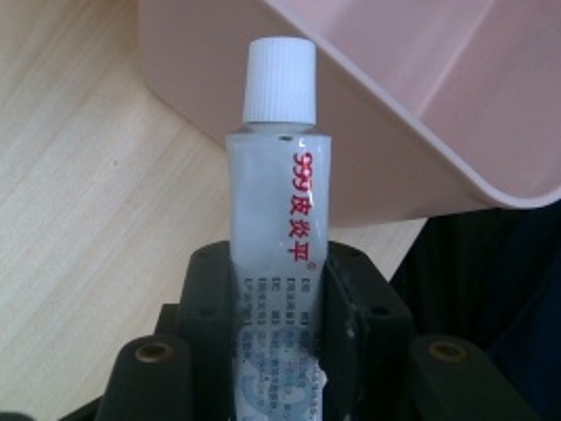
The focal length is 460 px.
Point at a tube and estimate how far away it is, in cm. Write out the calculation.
Location: (279, 151)
Opposite edges: (234, 270), (320, 270)
Size in the image = 320 − 234 = 86 px
True size ≈ 1.8 cm
Depth = focal length × true size / size in the image = 460 × 1.8 / 86 = 9.6 cm
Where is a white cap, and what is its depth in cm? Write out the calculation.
Location: (279, 89)
Opposite edges: (279, 38), (279, 120)
Size in the image = 120 − 38 = 82 px
True size ≈ 1.5 cm
Depth = focal length × true size / size in the image = 460 × 1.5 / 82 = 8.4 cm
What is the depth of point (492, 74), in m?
0.235
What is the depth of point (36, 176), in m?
0.221
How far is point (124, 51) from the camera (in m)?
0.233
